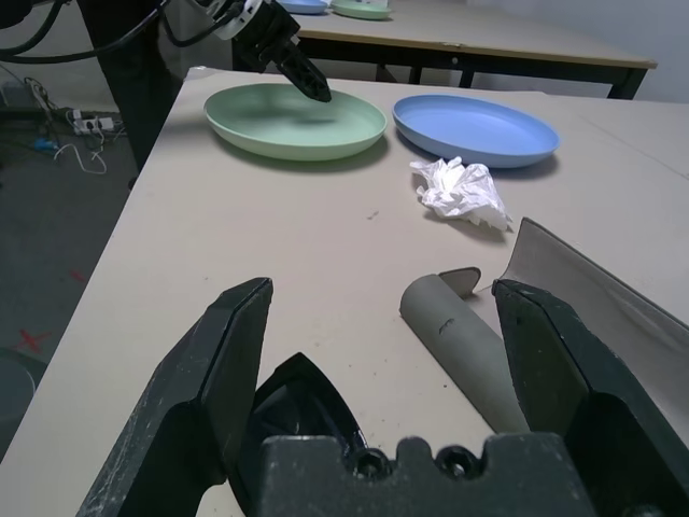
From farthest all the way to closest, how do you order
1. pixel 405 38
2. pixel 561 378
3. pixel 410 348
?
pixel 405 38
pixel 410 348
pixel 561 378

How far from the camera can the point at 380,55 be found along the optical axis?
1177mm

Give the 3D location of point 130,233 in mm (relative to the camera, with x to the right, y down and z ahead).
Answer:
(-142, -14, 289)

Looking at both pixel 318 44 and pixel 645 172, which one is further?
pixel 318 44

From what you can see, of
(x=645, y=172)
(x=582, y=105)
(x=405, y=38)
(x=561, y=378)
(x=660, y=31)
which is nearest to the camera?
(x=561, y=378)

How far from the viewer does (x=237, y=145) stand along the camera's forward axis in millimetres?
414

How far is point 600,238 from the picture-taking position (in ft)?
1.194

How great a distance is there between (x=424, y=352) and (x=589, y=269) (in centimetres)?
9.9

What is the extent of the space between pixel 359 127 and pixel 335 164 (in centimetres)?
11.0

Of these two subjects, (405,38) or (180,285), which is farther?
(405,38)

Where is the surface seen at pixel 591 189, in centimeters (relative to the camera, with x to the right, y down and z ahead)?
(26.1, -6.7, 45.0)

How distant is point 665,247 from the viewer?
365 millimetres

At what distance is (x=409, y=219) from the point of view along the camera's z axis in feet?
1.158

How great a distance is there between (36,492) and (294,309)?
139mm

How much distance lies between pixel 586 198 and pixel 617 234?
0.066 meters

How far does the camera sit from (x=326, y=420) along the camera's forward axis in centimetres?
17.7

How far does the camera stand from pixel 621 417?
0.244 feet

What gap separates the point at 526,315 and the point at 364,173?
0.323 meters

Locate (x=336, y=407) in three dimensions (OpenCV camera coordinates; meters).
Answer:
(-0.002, 0.064, 0.179)

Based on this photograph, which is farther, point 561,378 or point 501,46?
point 501,46

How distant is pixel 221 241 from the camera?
0.295 m

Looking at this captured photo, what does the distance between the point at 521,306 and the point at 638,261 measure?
11.89 inches

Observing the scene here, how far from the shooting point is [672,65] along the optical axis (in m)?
1.637
